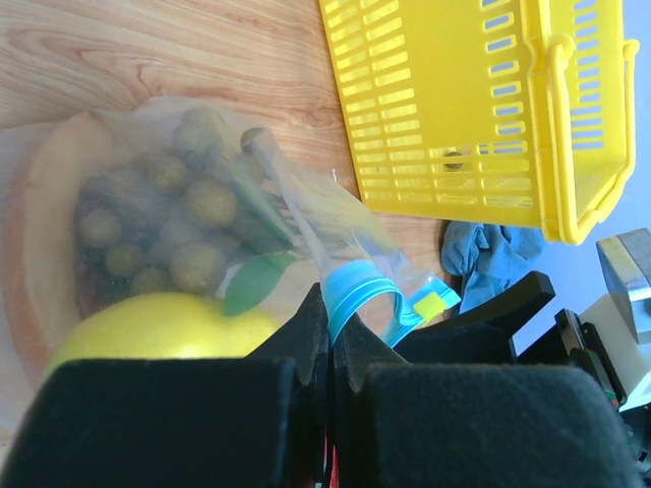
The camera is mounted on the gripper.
Which is the far one, the surface at (133, 256) or the surface at (195, 140)?

the surface at (195, 140)

The surface at (87, 79) — depth (centimetres)?

about 27.9 cm

Tell me the distance between the camera and the surface at (634, 321). I need it in centimetres.

about 18.3 cm

Roughly how far is the surface at (124, 336) from the surface at (87, 79) in the actual scene (centimetres)?

about 20.7 cm

Depth to the surface at (69, 289), please. I need it in centimetres.

about 25.8 cm

Which of these is closer to the viewer: the surface at (124, 336) or the surface at (188, 251)?

the surface at (124, 336)

Tell me the distance between the surface at (69, 289) and the surface at (133, 256). I need it in centimetres.

about 4.4 cm

